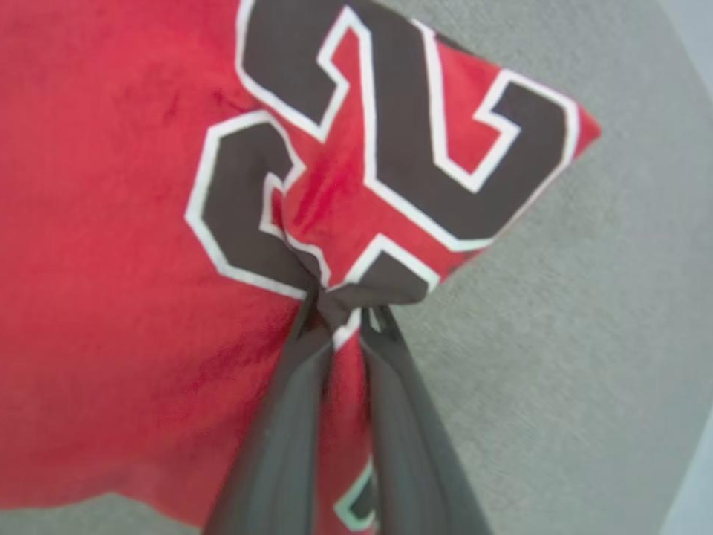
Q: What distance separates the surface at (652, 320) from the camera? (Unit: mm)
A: It's 231 mm away.
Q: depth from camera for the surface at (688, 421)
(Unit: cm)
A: 27.2 cm, roughly.
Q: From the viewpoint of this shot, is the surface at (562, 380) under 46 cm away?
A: yes
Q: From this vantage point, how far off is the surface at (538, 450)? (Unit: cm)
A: I'd estimate 19.3 cm.
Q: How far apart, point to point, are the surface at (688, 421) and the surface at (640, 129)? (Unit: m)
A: 0.219 m
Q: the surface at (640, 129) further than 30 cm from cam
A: no
